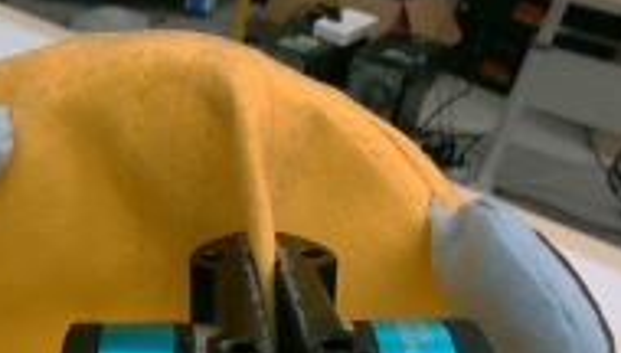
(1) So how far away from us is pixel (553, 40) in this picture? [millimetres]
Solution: I'd estimate 2649 millimetres.
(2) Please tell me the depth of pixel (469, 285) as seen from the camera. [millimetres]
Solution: Approximately 146 millimetres.
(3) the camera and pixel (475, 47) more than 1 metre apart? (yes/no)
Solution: yes
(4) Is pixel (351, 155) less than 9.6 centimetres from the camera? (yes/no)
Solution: no
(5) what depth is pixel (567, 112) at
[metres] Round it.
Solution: The camera is 1.82 metres from pixel (567, 112).
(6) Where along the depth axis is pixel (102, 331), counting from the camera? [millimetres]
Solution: It's about 84 millimetres away.
